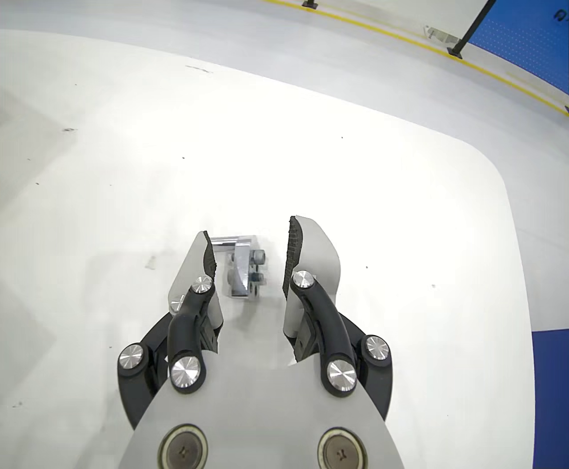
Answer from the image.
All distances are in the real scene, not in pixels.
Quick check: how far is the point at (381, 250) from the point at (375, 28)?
261.9 centimetres.
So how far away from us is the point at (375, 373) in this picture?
6.2 centimetres.
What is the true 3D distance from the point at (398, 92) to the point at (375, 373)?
190.7 centimetres.
